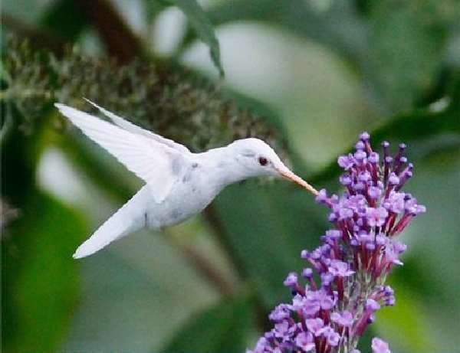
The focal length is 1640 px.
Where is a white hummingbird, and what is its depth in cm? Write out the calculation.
Pixel: (169, 173)
Opposite edges: (75, 125), (312, 187)
Apparent size = √((312 - 75)² + (187 - 125)²) = 245 px
Physical size ≈ 8.7 cm
Distance = focal length · physical size / apparent size = 1640 · 8.7 / 245 = 58.2 cm
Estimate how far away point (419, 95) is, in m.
0.742
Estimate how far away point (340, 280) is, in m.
0.537
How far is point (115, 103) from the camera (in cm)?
66.9
